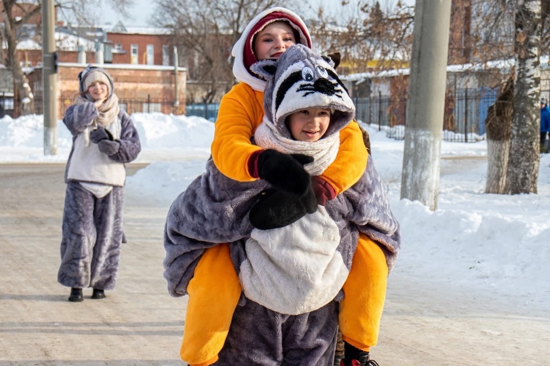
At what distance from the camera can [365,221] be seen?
9.33 ft

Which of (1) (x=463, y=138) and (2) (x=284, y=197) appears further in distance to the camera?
(1) (x=463, y=138)

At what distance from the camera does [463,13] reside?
16.3 metres

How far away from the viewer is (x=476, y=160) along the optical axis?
80.0ft

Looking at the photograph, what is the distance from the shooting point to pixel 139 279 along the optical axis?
770cm

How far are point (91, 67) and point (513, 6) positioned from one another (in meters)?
9.26

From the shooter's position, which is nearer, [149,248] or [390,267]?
[390,267]

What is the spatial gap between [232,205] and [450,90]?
19569mm

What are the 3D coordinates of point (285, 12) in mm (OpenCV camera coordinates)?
(39, -656, 3092)

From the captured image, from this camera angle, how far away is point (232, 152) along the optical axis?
2658 mm

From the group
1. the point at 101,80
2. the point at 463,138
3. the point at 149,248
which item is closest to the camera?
the point at 101,80

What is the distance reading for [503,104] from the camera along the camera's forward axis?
47.7ft

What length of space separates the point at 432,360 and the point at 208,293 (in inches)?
109

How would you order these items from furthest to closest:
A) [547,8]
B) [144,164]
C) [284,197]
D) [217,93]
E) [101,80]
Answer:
[217,93] → [144,164] → [547,8] → [101,80] → [284,197]

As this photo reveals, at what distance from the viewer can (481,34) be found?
1655cm

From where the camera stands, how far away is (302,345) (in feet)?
9.30

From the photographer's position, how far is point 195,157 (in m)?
25.6

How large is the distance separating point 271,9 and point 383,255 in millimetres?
1040

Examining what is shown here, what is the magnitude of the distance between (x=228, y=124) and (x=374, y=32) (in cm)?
1294

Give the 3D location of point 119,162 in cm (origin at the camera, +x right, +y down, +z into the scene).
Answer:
(-133, -17, 691)

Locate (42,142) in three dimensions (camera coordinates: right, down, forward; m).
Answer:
(-9.21, -1.60, 31.99)

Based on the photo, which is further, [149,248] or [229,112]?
[149,248]

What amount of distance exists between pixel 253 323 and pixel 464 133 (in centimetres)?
3504
